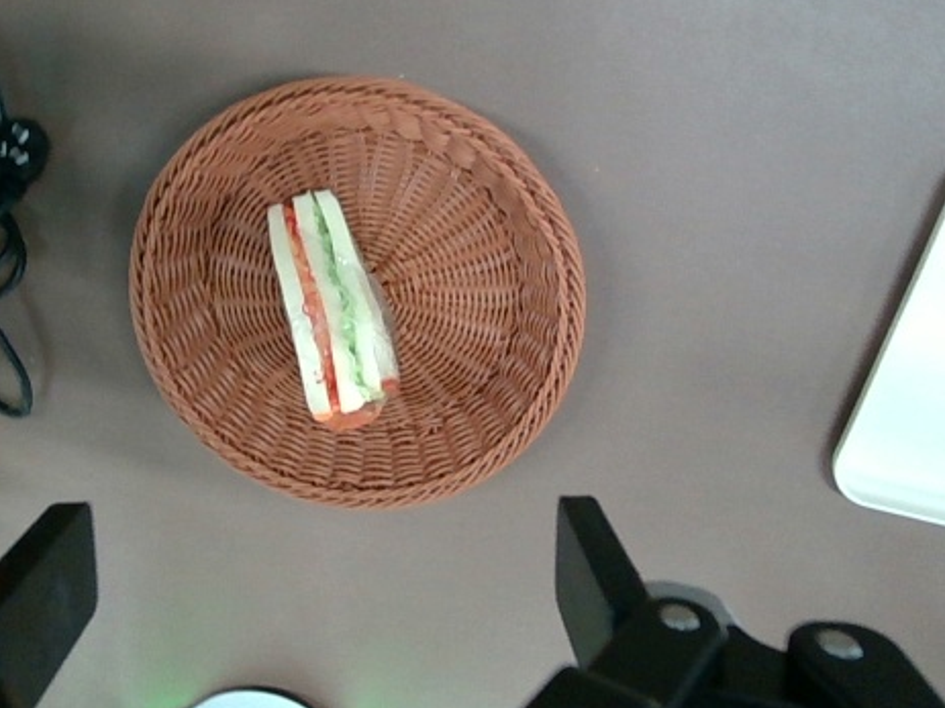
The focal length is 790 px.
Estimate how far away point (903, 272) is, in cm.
52.7
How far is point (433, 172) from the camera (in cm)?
52.3
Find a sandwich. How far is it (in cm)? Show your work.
Location: (333, 309)
Endpoints: (306, 193), (361, 423)
Span in the image = sqrt((361 - 306)**2 + (423 - 193)**2) = 236 px
Physical span ~ 14.9 cm
Distance from the camera = focal length * physical span / span in the image = 790 * 14.9 / 236 = 49.9 cm
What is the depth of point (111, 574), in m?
0.648
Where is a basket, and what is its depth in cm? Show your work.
Location: (474, 186)
Endpoints: (129, 292), (584, 292)
Span in the image = 584 - 129 = 455 px
Physical span ~ 29.3 cm
Distance from the camera = focal length * physical span / span in the image = 790 * 29.3 / 455 = 50.9 cm
